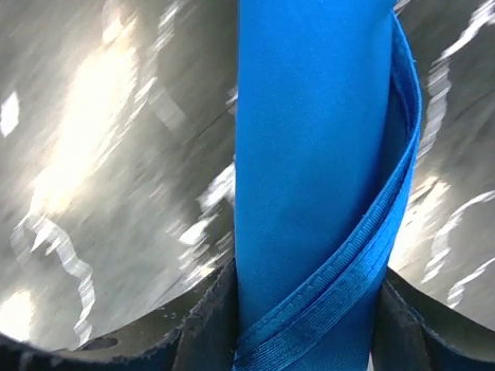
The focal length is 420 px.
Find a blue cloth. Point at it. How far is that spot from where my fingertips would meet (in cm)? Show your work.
Where the fingertips would meet: at (300, 264), depth ≈ 14.9 cm
Blue cloth: at (330, 95), depth ≈ 9.6 cm
Forward = object depth - fingertip depth = 9.6 - 14.9 = -5.3 cm
Right of the fingertips ≈ 0.8 cm
Down from the fingertips ≈ -4.6 cm
Distance = √(forward² + right² + down²) = √((-5.3)² + 0.8² + (-4.6)²) = 7.1 cm
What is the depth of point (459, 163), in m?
0.141
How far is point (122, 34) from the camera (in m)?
0.119
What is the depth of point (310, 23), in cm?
9.2
